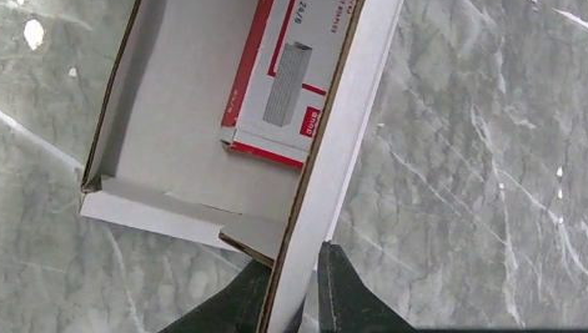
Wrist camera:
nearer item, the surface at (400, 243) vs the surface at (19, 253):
the surface at (19, 253)
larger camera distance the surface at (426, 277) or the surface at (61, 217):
the surface at (426, 277)
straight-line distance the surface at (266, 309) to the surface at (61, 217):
11.6 cm
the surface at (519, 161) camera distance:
24.4 cm
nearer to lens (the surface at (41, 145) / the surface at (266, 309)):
the surface at (266, 309)
